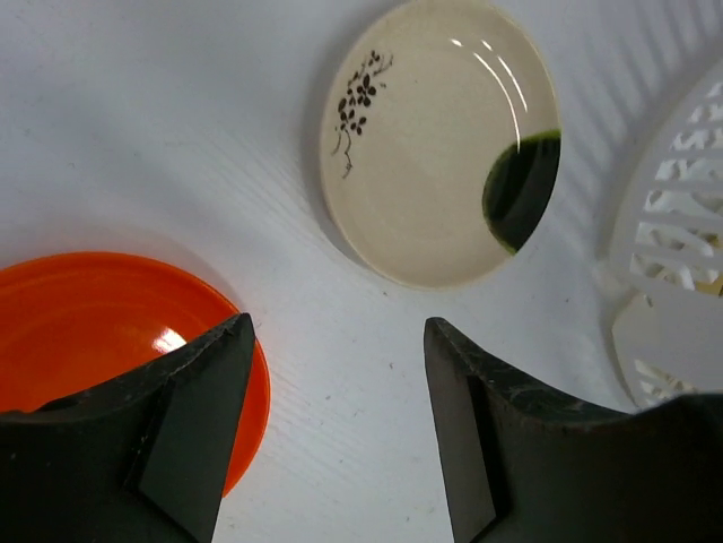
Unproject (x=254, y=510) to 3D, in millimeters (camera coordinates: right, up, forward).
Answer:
(-58, -138, 259)

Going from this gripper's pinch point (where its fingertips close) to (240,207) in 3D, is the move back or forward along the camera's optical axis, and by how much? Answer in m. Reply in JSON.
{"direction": "forward", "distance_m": 0.066}

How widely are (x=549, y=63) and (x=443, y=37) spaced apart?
7.8cm

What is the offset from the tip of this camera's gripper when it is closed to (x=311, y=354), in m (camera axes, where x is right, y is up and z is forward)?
(-0.018, -0.027, 0.100)

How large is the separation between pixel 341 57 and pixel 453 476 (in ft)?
0.637

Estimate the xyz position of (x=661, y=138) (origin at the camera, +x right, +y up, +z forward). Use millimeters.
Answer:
(205, 91, 292)

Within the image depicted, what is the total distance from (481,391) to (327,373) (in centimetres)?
18.0

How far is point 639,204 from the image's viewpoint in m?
0.289

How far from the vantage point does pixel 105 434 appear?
0.209 ft

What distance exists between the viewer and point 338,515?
0.284m

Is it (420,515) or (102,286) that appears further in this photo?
(420,515)

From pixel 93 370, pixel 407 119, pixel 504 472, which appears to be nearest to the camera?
pixel 504 472

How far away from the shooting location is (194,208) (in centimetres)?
20.7

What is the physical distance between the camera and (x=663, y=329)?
287mm

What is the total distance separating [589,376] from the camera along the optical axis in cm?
35.2

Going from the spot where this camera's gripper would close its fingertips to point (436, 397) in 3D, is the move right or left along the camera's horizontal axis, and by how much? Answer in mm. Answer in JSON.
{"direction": "right", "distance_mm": 29}

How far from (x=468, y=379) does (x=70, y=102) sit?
188 mm

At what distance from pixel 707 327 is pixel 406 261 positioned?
180 millimetres

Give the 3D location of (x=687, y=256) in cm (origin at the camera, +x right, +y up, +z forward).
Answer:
(19.9, 1.2, 26.0)

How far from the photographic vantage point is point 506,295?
0.297 m

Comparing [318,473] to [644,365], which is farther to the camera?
[644,365]

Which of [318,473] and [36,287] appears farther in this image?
[318,473]

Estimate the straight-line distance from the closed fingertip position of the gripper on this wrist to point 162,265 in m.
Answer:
0.094

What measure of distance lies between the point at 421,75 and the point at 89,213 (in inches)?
6.95

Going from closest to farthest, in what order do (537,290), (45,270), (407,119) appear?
(45,270)
(407,119)
(537,290)

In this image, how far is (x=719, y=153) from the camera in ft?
0.832

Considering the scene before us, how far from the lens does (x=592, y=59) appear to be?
279mm
